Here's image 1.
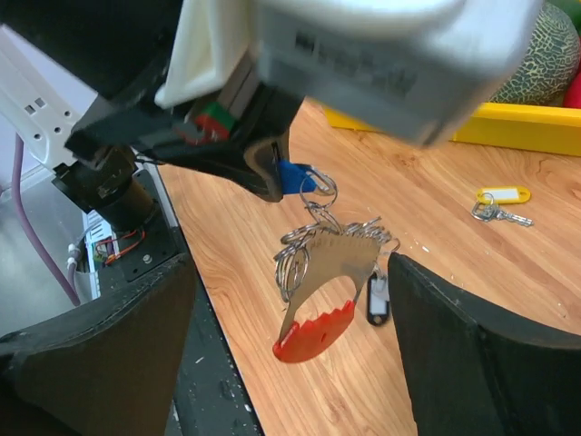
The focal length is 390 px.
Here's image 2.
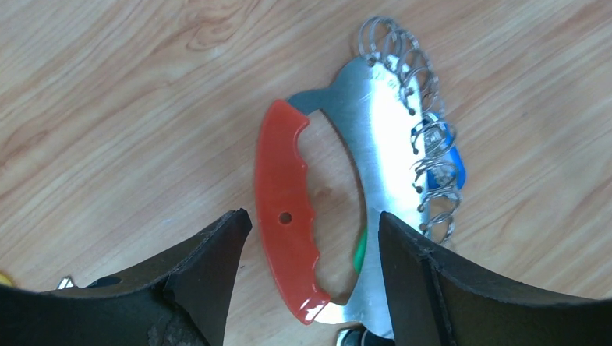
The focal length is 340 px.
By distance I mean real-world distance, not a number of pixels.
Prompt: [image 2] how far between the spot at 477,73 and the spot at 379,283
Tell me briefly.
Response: Straight line: 0.125 metres.

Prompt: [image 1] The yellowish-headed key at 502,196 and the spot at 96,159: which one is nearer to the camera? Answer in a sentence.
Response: Pretty sure it's the spot at 96,159.

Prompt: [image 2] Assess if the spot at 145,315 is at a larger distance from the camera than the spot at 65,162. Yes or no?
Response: No

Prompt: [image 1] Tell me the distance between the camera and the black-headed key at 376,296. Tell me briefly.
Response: Maybe 0.359 metres.

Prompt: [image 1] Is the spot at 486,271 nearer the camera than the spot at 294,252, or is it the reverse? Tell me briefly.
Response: The spot at 294,252, I think.

